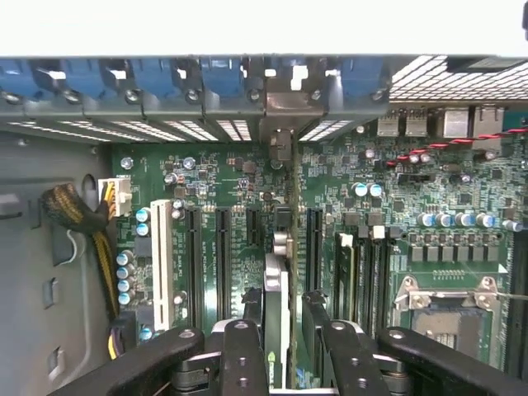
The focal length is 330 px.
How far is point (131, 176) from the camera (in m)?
0.219
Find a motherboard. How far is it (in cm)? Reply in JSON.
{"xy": [398, 228], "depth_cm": 20.7}
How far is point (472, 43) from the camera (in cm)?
6.7
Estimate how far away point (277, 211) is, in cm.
16.3
